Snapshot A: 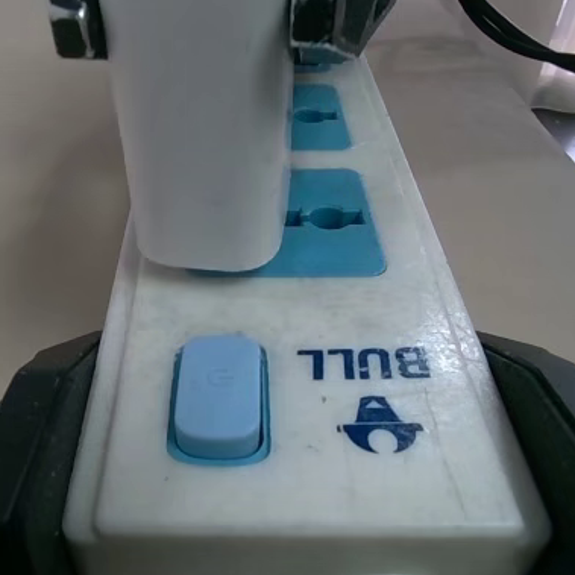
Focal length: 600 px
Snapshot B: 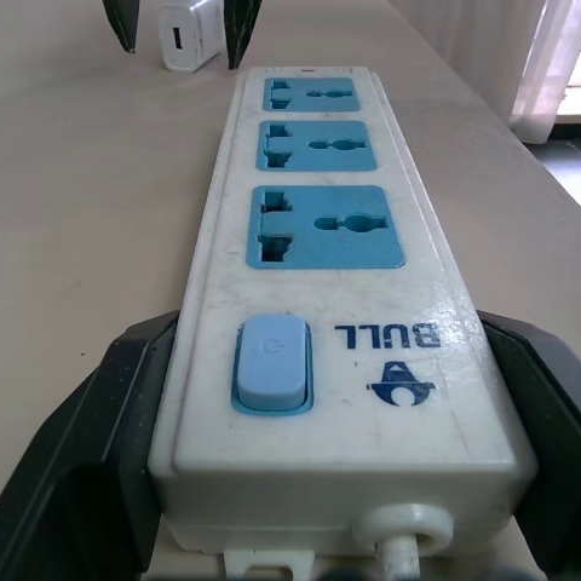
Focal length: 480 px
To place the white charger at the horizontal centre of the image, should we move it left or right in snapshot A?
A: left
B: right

B

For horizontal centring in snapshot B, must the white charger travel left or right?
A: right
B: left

A

